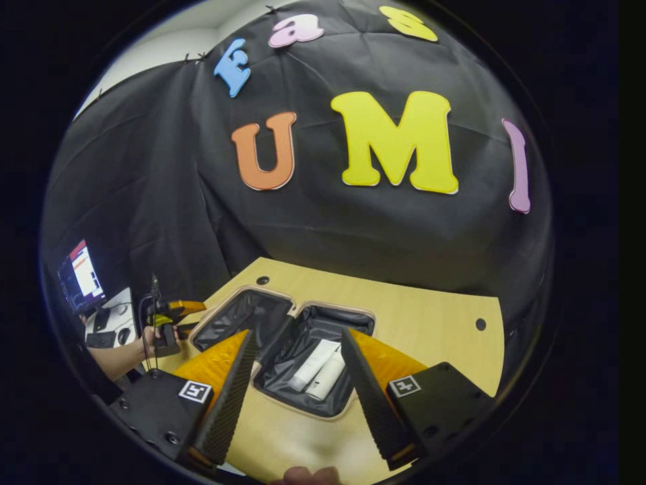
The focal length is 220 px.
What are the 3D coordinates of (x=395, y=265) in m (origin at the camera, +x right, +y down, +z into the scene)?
(0.269, 0.088, 0.785)

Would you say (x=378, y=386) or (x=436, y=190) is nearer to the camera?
(x=378, y=386)

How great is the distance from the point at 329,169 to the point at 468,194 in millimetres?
466

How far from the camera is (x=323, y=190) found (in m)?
0.771

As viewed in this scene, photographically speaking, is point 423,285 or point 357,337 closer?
point 357,337

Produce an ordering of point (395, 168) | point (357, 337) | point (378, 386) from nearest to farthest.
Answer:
point (378, 386)
point (357, 337)
point (395, 168)

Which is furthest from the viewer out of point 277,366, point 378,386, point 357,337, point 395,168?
point 395,168

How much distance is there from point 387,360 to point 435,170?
0.651m

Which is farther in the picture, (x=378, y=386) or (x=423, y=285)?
(x=423, y=285)

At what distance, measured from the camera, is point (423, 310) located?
61.3cm

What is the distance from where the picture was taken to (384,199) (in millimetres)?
692

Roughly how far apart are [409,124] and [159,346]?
3.015 feet

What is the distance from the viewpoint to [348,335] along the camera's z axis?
131 mm

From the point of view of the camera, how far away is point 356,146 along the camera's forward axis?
0.641 meters

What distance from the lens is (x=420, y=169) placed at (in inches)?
23.42

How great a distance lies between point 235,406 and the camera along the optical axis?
69mm

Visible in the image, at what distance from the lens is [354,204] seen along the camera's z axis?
28.84 inches

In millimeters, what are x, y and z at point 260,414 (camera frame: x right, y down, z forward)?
(-121, 428, 328)

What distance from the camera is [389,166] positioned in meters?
0.632

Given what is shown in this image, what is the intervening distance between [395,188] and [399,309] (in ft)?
1.395

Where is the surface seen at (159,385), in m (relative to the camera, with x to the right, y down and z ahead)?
(-0.064, 0.064, 0.051)

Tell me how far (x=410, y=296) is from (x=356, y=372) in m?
0.654

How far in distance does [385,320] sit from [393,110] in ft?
2.335
